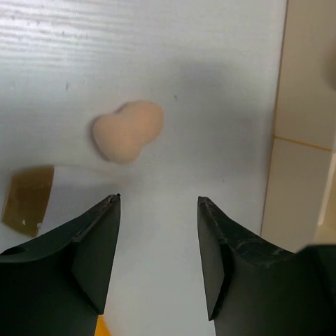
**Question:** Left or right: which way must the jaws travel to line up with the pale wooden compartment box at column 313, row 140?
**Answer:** Right, I think.

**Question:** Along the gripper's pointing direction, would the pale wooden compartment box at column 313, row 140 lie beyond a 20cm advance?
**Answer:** No

